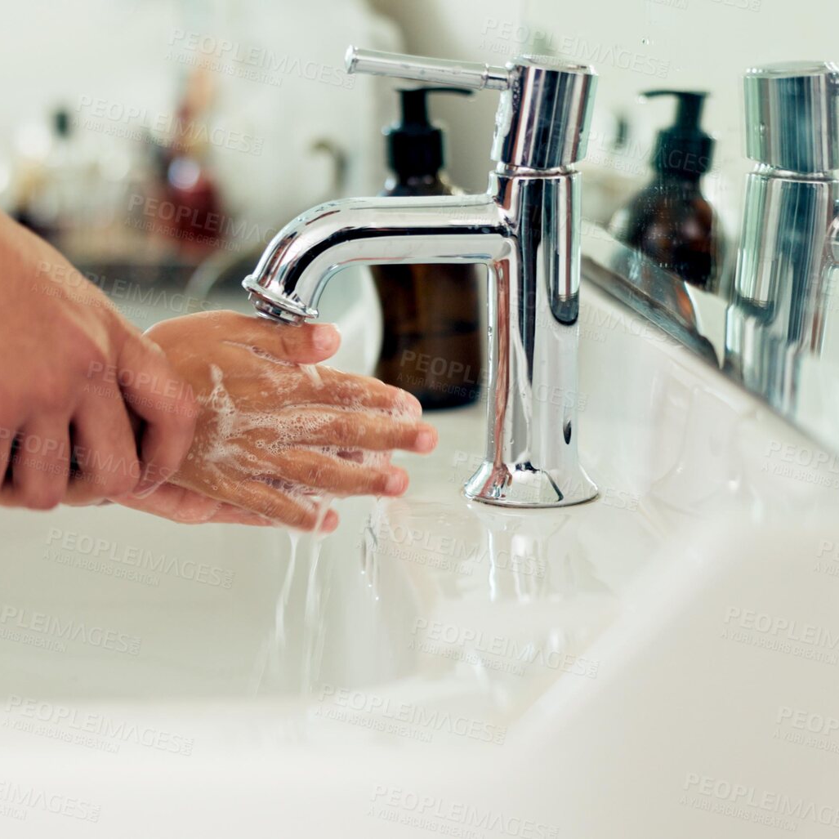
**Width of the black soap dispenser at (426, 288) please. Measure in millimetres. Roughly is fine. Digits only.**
52

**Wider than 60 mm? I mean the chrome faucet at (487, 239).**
yep

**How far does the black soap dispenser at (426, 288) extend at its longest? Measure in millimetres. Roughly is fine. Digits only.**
169

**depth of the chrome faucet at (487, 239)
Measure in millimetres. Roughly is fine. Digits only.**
682

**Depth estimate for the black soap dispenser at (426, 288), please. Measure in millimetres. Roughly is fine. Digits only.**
910

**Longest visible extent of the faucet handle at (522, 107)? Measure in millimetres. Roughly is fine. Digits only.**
96

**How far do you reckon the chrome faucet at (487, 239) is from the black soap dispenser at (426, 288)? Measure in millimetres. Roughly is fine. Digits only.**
228

